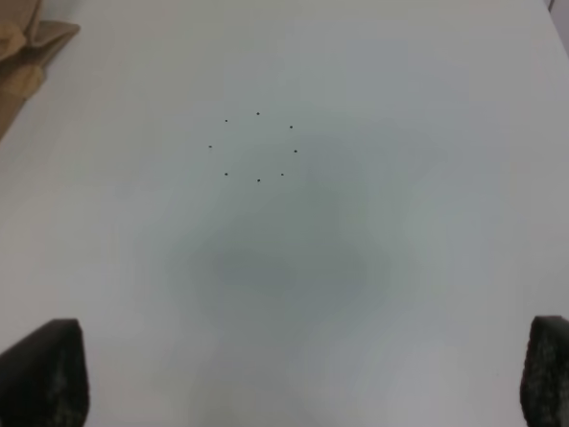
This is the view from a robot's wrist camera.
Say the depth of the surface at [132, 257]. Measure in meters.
Estimated at 0.444 m.
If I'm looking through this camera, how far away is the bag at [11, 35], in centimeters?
Maybe 56.3 cm.
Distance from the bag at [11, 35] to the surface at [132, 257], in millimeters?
Roughly 276 mm.
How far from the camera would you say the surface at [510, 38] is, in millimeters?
The surface at [510, 38] sits about 633 mm away.
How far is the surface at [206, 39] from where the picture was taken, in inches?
The depth is 24.6 in.
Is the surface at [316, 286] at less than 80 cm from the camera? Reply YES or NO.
YES
